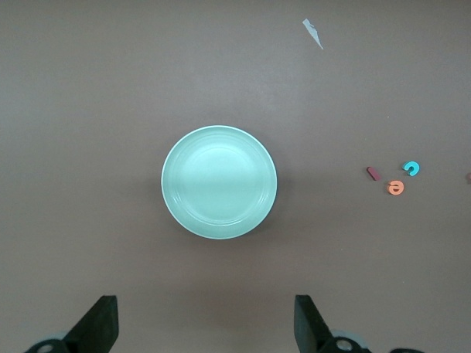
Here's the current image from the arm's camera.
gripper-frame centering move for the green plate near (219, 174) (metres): left 0.002; up 0.056
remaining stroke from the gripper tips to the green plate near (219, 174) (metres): 0.368
